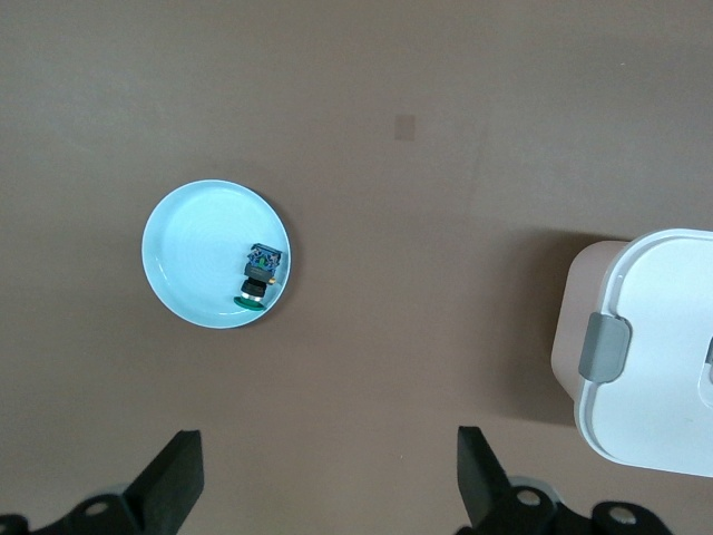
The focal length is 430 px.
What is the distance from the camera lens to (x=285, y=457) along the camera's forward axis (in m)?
0.59

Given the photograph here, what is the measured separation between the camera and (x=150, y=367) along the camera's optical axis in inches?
22.63

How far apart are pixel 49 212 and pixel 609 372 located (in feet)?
2.18

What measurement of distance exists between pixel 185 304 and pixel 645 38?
636mm

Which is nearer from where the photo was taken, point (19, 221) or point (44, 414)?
point (19, 221)

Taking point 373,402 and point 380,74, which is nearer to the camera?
point 380,74

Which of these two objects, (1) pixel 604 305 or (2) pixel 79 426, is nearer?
(1) pixel 604 305

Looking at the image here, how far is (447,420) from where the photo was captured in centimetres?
58.1

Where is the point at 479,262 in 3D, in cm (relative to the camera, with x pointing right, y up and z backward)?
(15.0, 1.2, -54.1)

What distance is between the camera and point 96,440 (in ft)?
1.95

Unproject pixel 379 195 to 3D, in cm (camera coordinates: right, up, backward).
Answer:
(2.4, 9.4, -52.8)

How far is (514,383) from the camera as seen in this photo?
0.57m

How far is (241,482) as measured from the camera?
1.980ft

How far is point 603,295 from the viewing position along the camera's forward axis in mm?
401

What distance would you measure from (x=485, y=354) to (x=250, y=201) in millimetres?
357

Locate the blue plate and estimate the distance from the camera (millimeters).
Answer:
(189, 258), 544 millimeters

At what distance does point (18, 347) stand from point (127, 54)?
40.8cm

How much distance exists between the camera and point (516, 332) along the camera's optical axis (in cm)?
55.7
